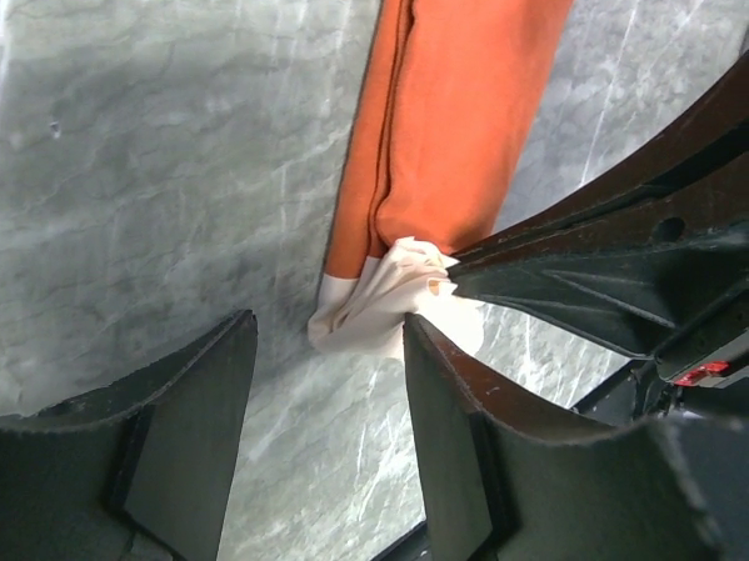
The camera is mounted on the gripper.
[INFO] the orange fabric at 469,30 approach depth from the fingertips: 9 centimeters.
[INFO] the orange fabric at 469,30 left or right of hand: Right.
